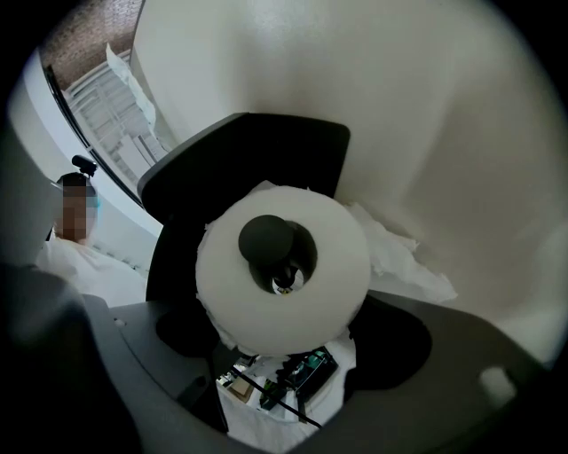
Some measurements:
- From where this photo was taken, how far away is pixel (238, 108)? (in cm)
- 10.1 centimeters, roughly.
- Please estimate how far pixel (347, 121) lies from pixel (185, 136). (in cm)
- Somewhere around 33.9 centimeters.
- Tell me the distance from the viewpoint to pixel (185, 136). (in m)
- Estimated at 0.227 meters.
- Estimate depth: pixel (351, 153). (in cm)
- It's roughly 7.9 centimeters from the lens.
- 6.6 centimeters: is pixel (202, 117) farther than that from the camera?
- Yes.
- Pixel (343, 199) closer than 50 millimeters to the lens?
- No.
